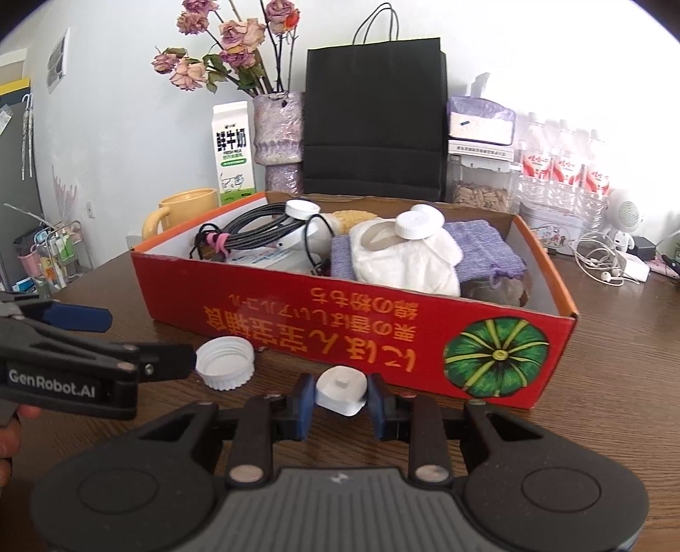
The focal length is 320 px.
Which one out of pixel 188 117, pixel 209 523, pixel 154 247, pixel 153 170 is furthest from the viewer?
pixel 153 170

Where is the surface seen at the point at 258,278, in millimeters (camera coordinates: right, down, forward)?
(-50, -17, 186)

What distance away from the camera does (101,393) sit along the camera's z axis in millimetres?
80

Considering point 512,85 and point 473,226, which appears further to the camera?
point 512,85

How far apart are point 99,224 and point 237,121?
1.205 metres

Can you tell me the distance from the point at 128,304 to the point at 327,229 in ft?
0.773

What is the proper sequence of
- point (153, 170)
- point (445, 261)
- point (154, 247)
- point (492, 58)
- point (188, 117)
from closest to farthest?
1. point (445, 261)
2. point (154, 247)
3. point (492, 58)
4. point (188, 117)
5. point (153, 170)

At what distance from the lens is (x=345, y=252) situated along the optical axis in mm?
253

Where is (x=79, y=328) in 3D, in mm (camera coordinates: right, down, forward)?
(-186, 15, 167)

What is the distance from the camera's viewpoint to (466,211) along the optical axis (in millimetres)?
331

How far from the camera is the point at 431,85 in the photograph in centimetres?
39.0

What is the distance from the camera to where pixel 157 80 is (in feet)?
2.272

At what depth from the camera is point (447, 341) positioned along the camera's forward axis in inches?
6.42

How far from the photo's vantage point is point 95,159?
0.994 meters

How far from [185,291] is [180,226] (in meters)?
0.102

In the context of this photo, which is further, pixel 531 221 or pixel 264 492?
pixel 531 221

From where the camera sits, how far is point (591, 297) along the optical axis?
0.294 m

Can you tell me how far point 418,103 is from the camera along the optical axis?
1.365 ft

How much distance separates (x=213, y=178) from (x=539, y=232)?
80.3 centimetres

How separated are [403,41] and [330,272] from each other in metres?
0.435

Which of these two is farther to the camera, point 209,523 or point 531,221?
point 531,221

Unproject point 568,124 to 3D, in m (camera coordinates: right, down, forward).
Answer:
(0.406, -0.326, 0.382)

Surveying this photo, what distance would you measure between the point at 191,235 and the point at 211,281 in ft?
0.414
